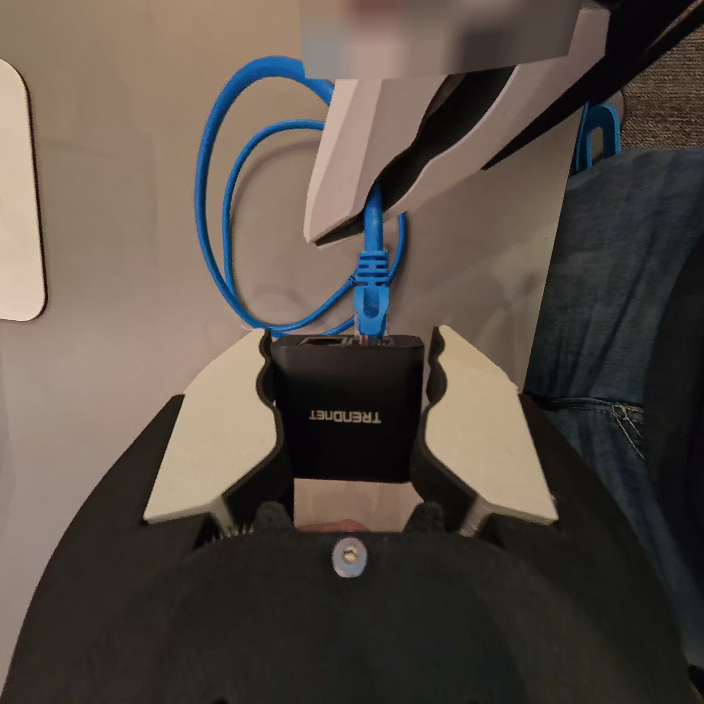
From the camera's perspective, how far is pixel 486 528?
0.060 metres

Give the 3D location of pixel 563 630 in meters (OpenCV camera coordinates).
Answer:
(0.030, 0.039, 0.041)

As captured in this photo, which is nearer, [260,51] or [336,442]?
[336,442]

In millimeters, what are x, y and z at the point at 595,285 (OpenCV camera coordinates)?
(214, -59, 259)

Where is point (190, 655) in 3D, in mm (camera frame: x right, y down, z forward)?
(-21, 40, 39)

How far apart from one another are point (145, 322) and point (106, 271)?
0.059 meters

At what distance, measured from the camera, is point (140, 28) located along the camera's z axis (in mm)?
238

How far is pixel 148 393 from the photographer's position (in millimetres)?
295

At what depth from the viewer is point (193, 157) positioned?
0.250m

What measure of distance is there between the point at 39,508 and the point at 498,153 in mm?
534

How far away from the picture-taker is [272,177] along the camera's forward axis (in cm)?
24.5

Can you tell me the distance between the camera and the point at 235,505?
0.209ft

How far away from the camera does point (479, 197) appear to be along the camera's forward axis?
0.742 feet

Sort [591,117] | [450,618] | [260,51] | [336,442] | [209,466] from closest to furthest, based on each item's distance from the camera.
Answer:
[450,618]
[209,466]
[336,442]
[260,51]
[591,117]

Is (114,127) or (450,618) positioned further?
(114,127)

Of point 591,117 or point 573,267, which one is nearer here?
point 573,267

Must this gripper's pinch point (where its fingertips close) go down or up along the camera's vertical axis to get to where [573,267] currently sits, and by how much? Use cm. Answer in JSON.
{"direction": "up", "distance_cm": 6.5}

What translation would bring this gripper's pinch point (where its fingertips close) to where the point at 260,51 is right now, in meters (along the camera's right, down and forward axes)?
(-0.071, -0.224, 0.087)

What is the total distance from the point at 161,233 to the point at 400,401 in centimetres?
27.8

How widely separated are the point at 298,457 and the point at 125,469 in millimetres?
53

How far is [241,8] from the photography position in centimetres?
22.7

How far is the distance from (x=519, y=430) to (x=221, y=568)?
0.235 ft

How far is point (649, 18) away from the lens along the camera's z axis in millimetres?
81

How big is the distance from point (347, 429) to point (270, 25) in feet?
1.012

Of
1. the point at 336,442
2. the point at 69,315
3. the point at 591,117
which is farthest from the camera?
the point at 591,117

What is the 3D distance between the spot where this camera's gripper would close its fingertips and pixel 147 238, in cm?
24.2

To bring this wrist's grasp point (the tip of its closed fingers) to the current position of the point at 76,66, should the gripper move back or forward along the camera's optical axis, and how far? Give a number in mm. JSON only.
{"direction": "forward", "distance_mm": 107}
